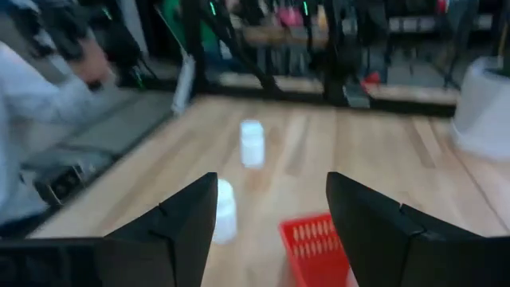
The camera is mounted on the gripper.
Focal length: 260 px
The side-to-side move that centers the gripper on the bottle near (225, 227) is 4 cm left.
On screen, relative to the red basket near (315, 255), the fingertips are higher.
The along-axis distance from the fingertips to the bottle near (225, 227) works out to 16 cm.
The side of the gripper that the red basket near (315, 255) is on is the right.
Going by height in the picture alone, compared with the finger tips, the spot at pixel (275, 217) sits lower.
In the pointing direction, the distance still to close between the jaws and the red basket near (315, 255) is 14 cm.
